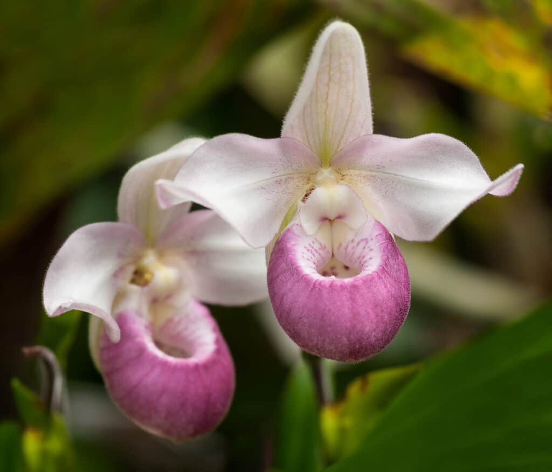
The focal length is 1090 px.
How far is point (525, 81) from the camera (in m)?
0.32
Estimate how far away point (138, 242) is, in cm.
23.9
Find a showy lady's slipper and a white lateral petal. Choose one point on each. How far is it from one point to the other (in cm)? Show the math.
Showy lady's slipper: at (337, 203), depth ≈ 21.9 cm
White lateral petal: at (418, 181), depth ≈ 21.9 cm
Offset in the image plane ≈ 1.7 cm
Depth offset = 21.9 - 21.9 = 0.0 cm
Total distance = sqrt(offset in the image plane^2 + depth offset^2) = sqrt(1.7^2 + 0.0^2) = 1.7 cm
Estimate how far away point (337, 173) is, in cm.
22.3
